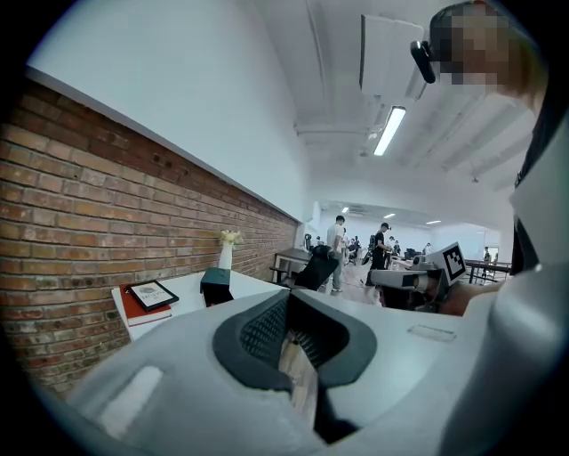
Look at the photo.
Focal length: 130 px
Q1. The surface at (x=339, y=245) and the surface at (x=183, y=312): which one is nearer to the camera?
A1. The surface at (x=183, y=312)

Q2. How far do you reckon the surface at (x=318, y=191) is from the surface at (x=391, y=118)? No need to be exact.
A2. 2.3 m

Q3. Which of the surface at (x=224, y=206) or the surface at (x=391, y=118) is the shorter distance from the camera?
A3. The surface at (x=224, y=206)

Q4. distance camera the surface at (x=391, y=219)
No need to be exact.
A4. 4.6 m

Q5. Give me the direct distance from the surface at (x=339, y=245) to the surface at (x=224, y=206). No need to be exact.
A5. 2.5 m

